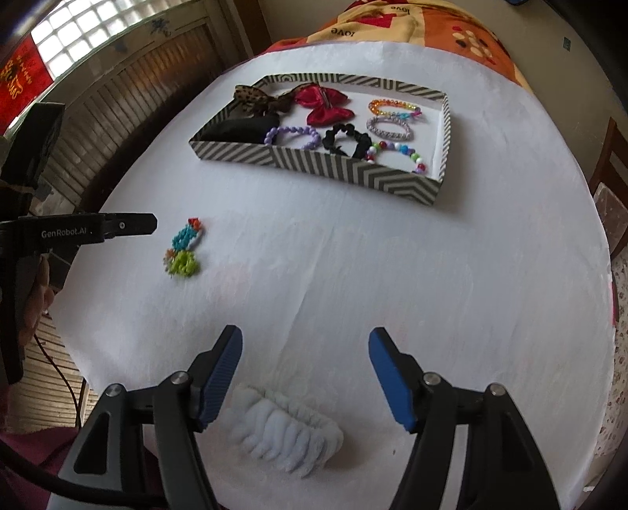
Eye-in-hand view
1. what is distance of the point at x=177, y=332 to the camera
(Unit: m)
0.203 m.
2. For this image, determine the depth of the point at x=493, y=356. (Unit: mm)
143 mm.
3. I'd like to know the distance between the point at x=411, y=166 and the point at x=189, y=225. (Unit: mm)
258 mm.
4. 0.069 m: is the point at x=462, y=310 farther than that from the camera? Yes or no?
Yes.
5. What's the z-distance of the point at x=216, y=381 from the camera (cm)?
7.9 cm.
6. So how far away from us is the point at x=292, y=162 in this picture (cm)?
24.3 cm.
